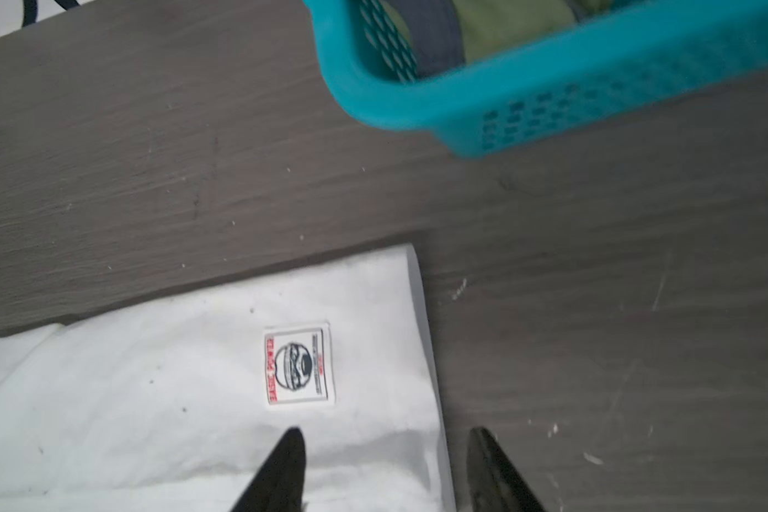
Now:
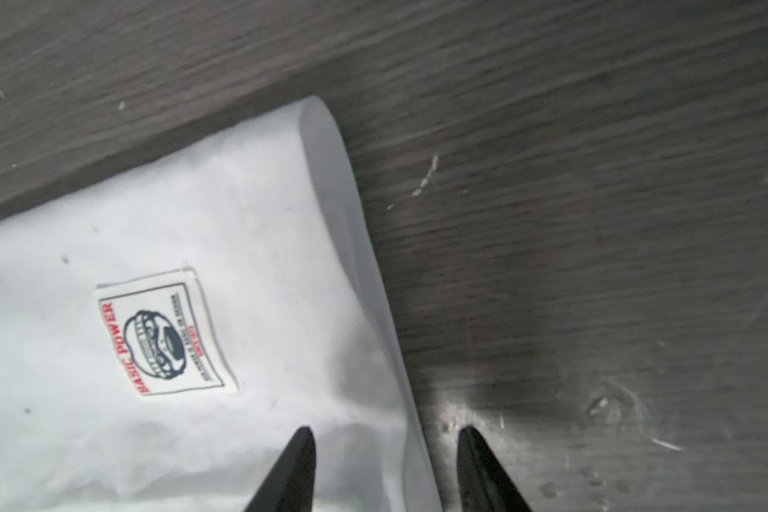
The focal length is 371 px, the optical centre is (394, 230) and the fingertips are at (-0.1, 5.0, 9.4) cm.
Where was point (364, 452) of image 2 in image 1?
[411, 445]
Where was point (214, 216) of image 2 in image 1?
[352, 293]
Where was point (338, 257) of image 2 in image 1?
[416, 323]
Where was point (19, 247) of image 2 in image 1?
[225, 300]
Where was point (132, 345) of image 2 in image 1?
[278, 365]
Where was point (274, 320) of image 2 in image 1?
[369, 355]
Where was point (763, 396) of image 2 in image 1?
[639, 428]
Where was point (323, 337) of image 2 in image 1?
[396, 368]
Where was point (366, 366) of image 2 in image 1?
[419, 388]
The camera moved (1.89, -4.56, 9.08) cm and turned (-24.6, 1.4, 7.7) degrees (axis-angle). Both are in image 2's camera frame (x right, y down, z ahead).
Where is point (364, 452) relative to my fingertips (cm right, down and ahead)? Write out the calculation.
Match in image 1: (411, 445)
Lens distortion: small
Without the rotation = (411, 445) rotated by (24.6, -1.4, -7.7) degrees = (415, 263)
Shift in y = 263 - 452 = -189 px
Pixels from centre = 263 - 230 = 33 px
Depth = (focal length · move down - pixels from centre · move ahead) / shift = (371 · (-4.56) - 33 · 9.08) / (-189) = (-1691.76 - 299.64) / (-189) = -1991.4 / (-189) = 10.5 cm
Right of the camera ≈ -0.8 cm
Down from the camera ≈ 5.9 cm
From the fingertips = (right, down, depth) - fingertips = (-0.8, 5.9, 10.5) - (-0.1, 5.0, 9.4) = (-0.7, 0.9, 1.1) cm
Between the fingers? maybe
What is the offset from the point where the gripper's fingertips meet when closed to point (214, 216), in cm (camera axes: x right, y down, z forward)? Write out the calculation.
Match in image 1: (352, 293)
Lens distortion: small
Without the rotation = (352, 293) rotated by (24.6, -1.4, -7.7) degrees = (340, 137)
Shift in x = 340 - 214 = 126 px
Pixels from centre = 340 - 394 = -54 px
Depth = (focal length · move right - pixels from centre · move ahead) / shift = (371 · 1.89 - (-54) · 9.08) / 126 = (701.19 - (-490.32)) / 126 = 1191.51 / 126 = 9.5 cm
Right of the camera = (x - centre x) · depth / focal length = (214 - 394) · 9.5 / 371 = -4.6 cm
Down from the camera = (y - centre y) · depth / focal length = (216 - 230) · 9.5 / 371 = -0.4 cm
From the fingertips = (right, down, depth) - fingertips = (-4.6, -0.4, 9.5) - (-0.1, 5.0, 9.4) = (-4.5, -5.4, 0.1) cm
Between the fingers? no
